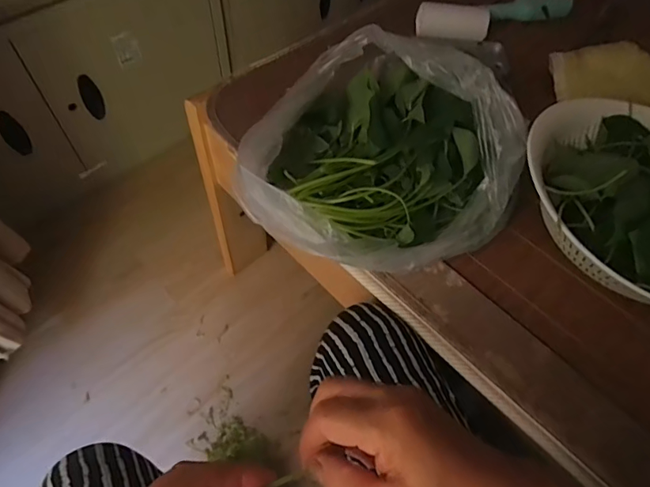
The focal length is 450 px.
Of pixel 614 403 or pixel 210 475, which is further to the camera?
pixel 614 403

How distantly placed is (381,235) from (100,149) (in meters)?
0.849

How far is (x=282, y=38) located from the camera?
121.5 centimetres

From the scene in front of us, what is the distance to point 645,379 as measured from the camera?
0.418m

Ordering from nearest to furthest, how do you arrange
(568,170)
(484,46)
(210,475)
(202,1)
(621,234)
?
(210,475)
(621,234)
(568,170)
(484,46)
(202,1)

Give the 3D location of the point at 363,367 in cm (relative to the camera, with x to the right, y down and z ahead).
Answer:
(3.7, 12.1, 43.6)

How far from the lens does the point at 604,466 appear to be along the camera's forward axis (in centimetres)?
37.7

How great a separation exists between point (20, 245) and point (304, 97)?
666mm

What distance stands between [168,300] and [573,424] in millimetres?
786

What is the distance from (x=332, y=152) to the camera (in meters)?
0.516

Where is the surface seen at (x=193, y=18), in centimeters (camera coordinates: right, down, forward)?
(-30.2, -51.6, 102.6)

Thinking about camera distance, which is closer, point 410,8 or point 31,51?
point 410,8

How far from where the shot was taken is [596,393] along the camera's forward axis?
409 millimetres

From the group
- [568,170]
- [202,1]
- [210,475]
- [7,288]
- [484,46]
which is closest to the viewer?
[210,475]

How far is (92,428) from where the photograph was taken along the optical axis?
817 mm

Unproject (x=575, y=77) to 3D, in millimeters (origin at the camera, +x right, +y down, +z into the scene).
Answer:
(331, -219, 592)

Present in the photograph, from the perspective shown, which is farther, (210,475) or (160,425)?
(160,425)

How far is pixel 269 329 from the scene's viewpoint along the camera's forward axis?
908mm

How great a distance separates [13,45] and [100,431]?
0.722 meters

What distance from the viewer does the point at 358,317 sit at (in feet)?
1.527

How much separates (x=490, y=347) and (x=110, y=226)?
0.957 metres

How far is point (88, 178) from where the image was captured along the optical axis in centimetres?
104.9

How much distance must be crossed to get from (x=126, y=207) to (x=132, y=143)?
158 mm
